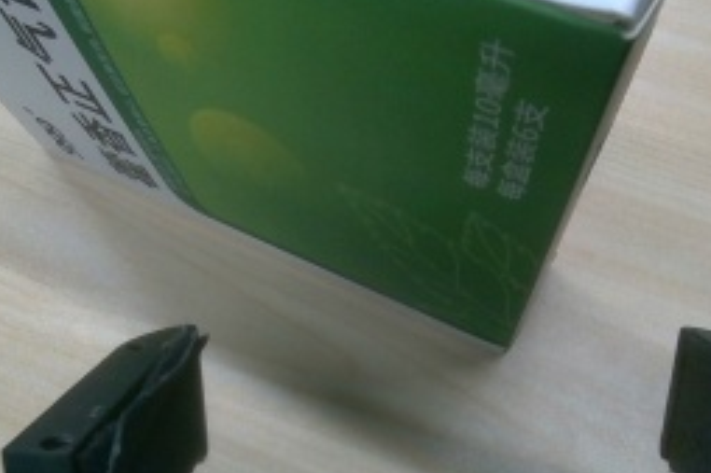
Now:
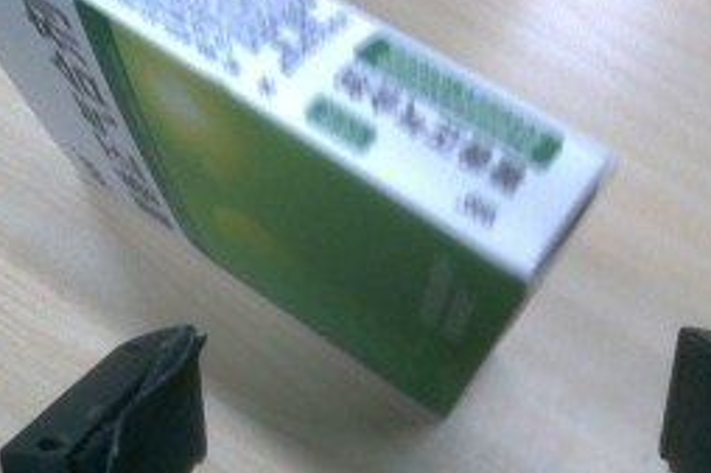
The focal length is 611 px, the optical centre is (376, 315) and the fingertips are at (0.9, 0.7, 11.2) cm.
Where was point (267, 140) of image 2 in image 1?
out of view
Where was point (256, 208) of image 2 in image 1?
[235, 92]
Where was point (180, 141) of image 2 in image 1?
[126, 19]
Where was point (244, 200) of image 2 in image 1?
[220, 84]
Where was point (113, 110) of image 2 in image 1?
[47, 12]
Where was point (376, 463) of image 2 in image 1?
[435, 414]
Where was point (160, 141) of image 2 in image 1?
[105, 30]
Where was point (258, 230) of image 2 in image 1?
[242, 127]
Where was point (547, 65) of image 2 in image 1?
out of view
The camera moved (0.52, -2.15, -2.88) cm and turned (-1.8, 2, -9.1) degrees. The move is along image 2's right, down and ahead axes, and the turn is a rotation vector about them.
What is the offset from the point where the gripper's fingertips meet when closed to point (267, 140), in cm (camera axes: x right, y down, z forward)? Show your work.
Same point in image 1: out of view, so can't triangulate
Depth ~ 10.0 cm
Right of the camera = (x - centre x) * depth / focal length = (267 - 376) * 10.0 / 611 = -1.8 cm
Down from the camera = (y - centre y) * depth / focal length = (140 - 315) * 10.0 / 611 = -2.9 cm
From the fingertips = (right, down, depth) - fingertips = (-1.8, -2.9, 10.0) - (0.9, 0.7, 11.2) = (-2.7, -3.6, -1.2) cm
Would the fingertips close on that exact spot? no
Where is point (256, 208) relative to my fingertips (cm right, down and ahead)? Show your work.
Same point in image 1: (235, 92)
Lens distortion: small
With the camera's turn undone = (235, 92) rotated by (1.8, -2, 9.1) degrees = (250, 47)
Disparity in y = 47 - 208 = -161 px
Pixels from centre = 47 - 315 = -268 px
Depth = (focal length * move down - pixels from centre * move ahead) / disparity = (611 * (-2.15) - (-268) * (-2.88)) / (-161) = (-1313.65 - 771.84) / (-161) = -2085.49 / (-161) = 13.0 cm
Right of the camera = (x - centre x) * depth / focal length = (256 - 376) * 13.0 / 611 = -2.6 cm
Down from the camera = (y - centre y) * depth / focal length = (208 - 315) * 13.0 / 611 = -2.3 cm
From the fingertips = (right, down, depth) - fingertips = (-2.6, -2.3, 13.0) - (0.9, 0.7, 11.2) = (-3.5, -3.0, 1.8) cm
Would the fingertips close on that exact spot? no
